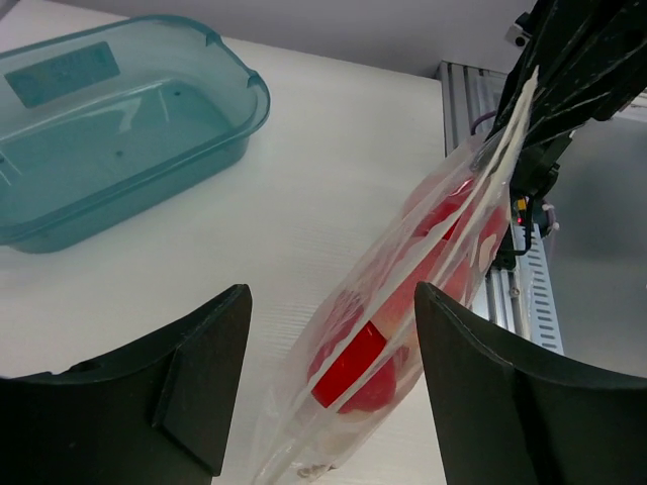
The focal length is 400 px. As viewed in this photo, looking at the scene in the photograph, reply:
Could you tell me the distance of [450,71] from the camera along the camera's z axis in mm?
696

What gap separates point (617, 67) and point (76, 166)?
54.3 cm

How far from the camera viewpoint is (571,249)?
0.534 meters

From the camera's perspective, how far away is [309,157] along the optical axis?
55.0 cm

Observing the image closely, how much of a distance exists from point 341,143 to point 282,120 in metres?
0.093

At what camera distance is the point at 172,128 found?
540 millimetres

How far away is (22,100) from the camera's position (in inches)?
18.99

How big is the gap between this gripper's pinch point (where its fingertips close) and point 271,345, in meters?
0.285

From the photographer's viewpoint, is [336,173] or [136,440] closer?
[136,440]

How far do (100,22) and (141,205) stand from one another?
0.394 metres

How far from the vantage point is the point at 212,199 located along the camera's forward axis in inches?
19.37

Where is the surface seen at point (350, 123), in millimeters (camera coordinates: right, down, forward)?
(33, -180, 595)

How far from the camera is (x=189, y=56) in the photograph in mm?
553

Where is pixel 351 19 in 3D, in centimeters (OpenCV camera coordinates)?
(3.8, -37.2, 65.2)

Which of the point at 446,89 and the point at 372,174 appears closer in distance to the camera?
the point at 372,174

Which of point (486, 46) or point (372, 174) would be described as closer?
point (372, 174)

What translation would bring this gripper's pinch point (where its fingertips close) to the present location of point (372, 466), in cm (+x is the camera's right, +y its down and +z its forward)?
(4.0, 19.1, 22.1)

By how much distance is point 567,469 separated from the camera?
57 mm

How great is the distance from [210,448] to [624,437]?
93mm

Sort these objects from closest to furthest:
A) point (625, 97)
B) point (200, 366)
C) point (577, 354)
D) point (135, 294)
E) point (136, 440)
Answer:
point (136, 440)
point (200, 366)
point (625, 97)
point (135, 294)
point (577, 354)

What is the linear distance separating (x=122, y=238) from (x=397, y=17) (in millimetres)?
542

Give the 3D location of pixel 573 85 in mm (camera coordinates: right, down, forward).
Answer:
(113, -73, 180)

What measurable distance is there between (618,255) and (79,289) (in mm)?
674

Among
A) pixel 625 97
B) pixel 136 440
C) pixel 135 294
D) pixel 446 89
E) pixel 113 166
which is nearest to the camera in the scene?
pixel 136 440

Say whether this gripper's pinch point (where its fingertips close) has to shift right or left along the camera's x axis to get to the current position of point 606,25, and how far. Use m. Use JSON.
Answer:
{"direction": "right", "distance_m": 0.118}

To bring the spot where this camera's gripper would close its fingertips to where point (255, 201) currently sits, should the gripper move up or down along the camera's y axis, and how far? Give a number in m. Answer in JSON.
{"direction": "up", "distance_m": 0.072}

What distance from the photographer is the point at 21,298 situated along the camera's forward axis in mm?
399
